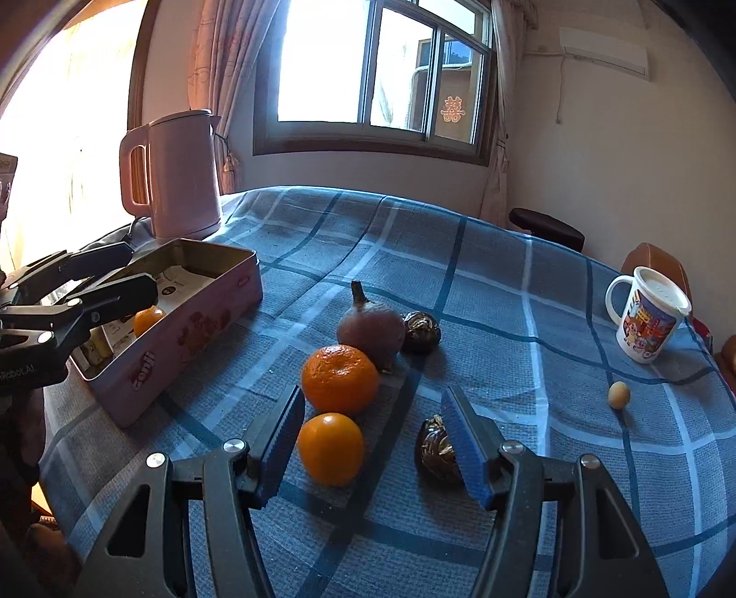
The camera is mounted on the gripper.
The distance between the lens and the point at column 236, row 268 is 22.7 cm.
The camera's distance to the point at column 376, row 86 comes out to 119.1 cm.
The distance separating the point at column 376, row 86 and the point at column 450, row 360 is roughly 164.0 cm.
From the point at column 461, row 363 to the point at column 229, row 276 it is 21.0 cm.
